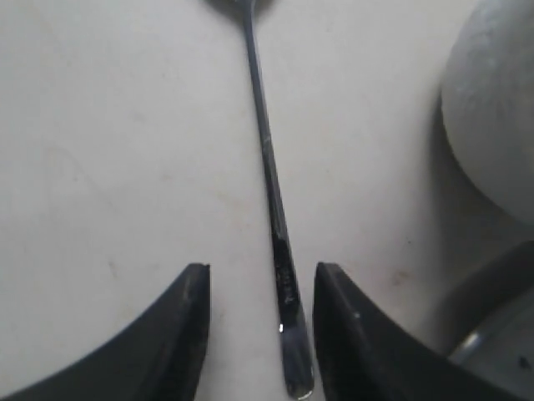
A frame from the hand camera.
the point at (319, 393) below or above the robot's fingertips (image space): below
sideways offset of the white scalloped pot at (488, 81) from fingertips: right 59 mm
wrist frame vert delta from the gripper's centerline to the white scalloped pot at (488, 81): up 59 mm
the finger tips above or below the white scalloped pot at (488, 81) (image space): below
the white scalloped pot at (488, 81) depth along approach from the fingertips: 9 mm
